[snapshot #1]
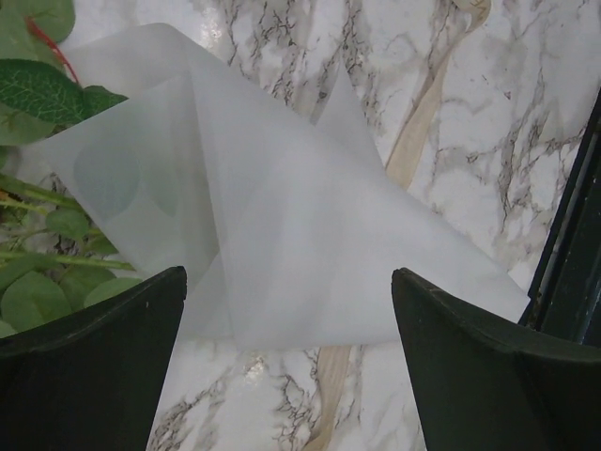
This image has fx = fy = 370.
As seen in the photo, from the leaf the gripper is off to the right.
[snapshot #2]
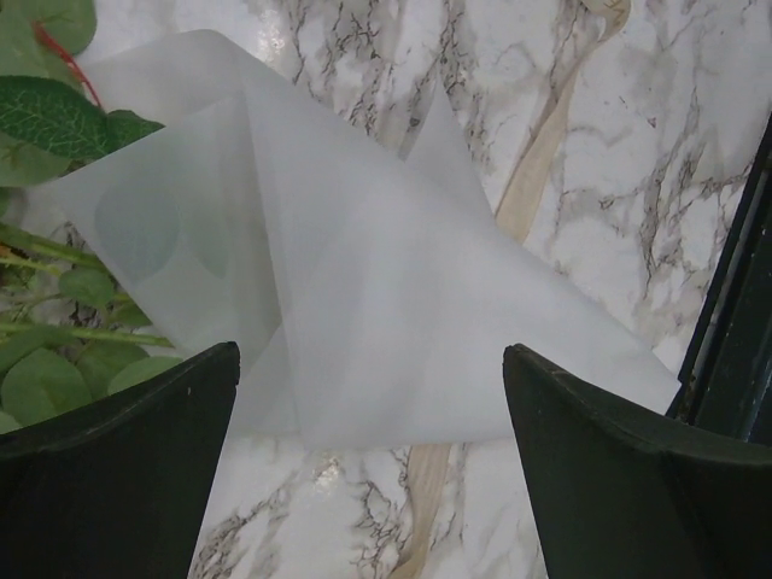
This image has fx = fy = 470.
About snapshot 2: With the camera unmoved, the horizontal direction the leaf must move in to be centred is right.
